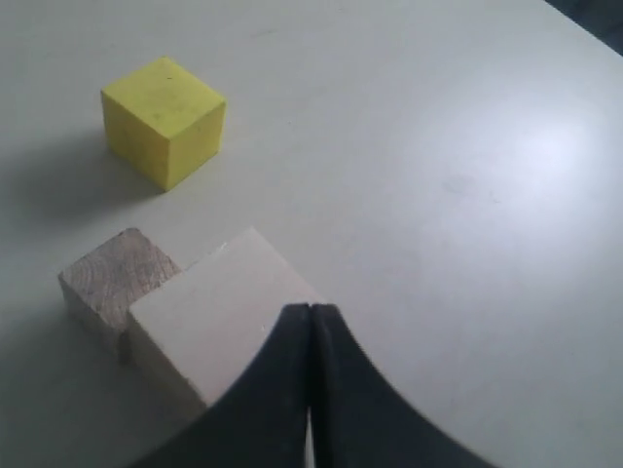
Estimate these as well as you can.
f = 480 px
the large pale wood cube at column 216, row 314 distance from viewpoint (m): 0.236
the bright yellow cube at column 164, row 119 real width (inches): 3.4
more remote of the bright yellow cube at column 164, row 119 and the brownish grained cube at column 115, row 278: bright yellow cube
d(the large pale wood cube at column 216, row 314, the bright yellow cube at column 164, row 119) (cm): 14.4
